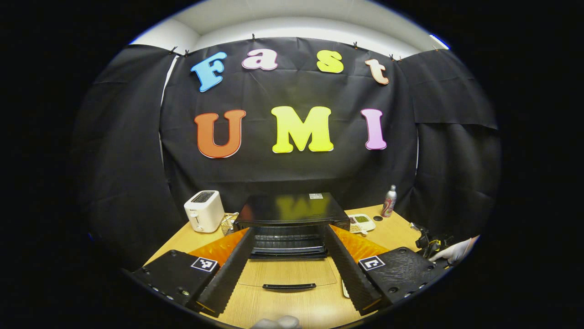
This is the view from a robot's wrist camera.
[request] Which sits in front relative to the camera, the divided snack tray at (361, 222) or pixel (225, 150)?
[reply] divided snack tray at (361, 222)
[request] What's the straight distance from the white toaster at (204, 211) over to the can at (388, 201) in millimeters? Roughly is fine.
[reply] 791
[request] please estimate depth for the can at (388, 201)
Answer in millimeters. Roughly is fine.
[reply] 549
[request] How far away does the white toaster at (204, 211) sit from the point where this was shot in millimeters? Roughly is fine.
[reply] 462
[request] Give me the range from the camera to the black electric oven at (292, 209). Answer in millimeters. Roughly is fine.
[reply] 417
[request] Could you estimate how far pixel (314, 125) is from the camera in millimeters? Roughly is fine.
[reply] 742
